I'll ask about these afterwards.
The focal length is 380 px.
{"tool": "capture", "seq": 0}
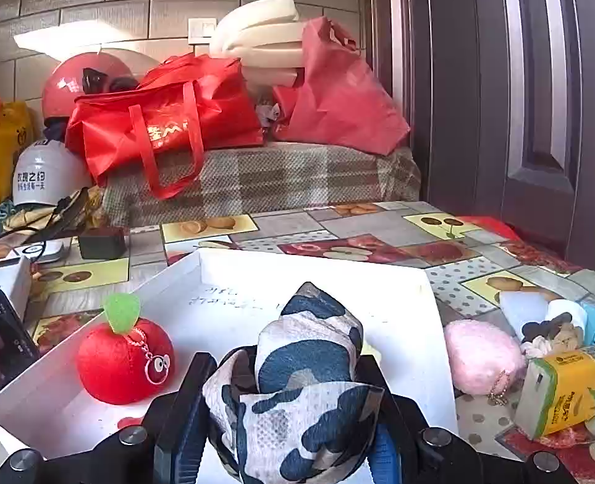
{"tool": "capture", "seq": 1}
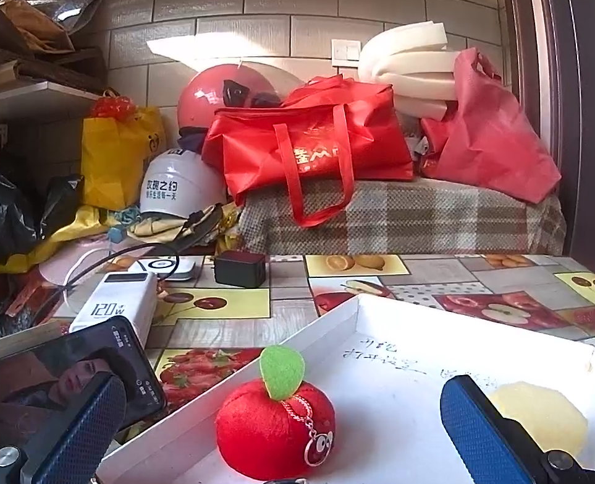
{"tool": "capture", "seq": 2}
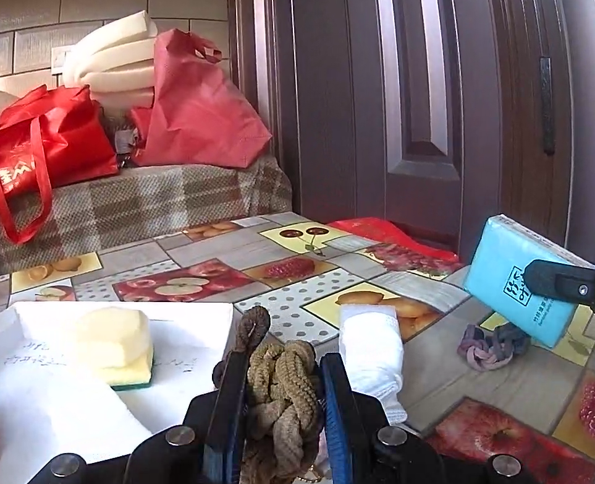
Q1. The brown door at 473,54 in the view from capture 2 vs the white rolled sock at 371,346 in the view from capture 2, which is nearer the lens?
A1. Going with the white rolled sock.

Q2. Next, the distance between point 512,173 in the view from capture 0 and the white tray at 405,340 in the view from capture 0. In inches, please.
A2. Just about 30.5 inches.

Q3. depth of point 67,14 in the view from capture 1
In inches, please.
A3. Point 67,14 in the view from capture 1 sits about 31.2 inches away.

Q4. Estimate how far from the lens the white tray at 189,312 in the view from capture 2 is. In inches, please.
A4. Approximately 12.6 inches.

